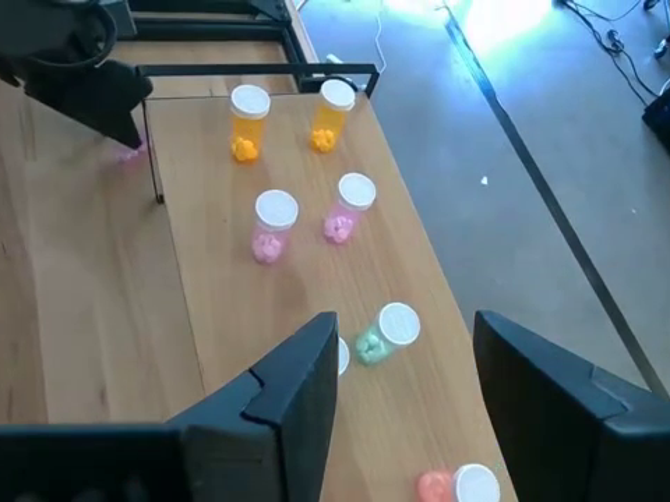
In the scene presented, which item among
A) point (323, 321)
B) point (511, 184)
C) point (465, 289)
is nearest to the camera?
point (323, 321)

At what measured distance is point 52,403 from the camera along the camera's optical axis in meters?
0.392

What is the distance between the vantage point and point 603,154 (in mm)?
2150

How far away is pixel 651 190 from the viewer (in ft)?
6.968

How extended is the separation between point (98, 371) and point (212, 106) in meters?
0.251

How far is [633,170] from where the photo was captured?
215.2cm

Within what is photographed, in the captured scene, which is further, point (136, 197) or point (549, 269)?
point (549, 269)

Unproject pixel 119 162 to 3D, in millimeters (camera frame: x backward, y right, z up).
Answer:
(-509, -233, 96)

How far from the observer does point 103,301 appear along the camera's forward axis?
0.439m

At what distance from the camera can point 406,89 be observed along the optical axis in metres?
1.995

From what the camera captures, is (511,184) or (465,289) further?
(511,184)

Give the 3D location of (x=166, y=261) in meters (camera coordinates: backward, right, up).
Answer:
(-0.472, -0.169, -0.011)

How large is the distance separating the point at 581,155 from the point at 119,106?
220.8 cm

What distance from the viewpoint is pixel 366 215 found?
0.377 meters

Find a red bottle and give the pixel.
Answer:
(452, 484)

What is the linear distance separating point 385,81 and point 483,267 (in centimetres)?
93.2

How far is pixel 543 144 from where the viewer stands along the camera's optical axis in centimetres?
206.3

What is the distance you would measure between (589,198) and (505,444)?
87.58 inches
